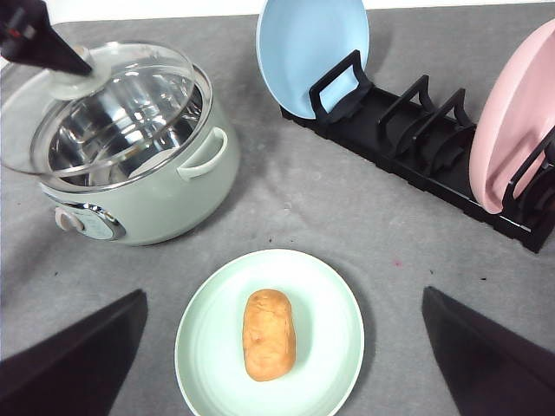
Could you tell me whether the potato would fit into a gap 99 mm wide?
Yes.
